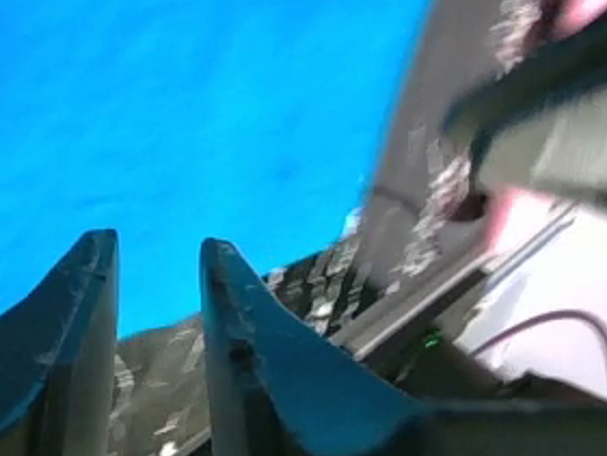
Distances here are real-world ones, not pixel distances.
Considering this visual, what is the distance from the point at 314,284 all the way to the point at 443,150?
10.8 cm

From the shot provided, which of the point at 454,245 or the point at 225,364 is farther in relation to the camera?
the point at 454,245

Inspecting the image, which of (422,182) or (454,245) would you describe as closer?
(422,182)

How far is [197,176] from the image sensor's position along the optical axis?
9.13 inches

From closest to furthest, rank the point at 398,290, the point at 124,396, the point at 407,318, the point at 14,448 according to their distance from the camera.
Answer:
the point at 14,448, the point at 124,396, the point at 398,290, the point at 407,318

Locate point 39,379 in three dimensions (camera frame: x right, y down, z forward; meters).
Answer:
(-0.026, 0.015, 0.081)

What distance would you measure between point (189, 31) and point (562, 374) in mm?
802

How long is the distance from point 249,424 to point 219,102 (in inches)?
6.19

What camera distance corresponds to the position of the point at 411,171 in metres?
0.456

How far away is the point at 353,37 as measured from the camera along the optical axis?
0.838 ft

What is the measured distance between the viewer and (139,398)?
1.163 feet

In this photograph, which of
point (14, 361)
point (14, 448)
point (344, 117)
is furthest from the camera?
point (344, 117)

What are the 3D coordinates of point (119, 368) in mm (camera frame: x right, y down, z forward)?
(-72, 55, 328)

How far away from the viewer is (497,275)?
0.730 m

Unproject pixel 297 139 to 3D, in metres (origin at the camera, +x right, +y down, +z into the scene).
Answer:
(-0.002, -0.027, 0.261)

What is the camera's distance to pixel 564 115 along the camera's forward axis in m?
0.185

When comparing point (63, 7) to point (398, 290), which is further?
point (398, 290)

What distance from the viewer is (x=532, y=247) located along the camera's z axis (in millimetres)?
778

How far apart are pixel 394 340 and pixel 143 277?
0.376 metres

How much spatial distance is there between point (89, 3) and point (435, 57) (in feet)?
0.799

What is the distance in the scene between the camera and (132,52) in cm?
19.5

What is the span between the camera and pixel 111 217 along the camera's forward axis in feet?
0.701
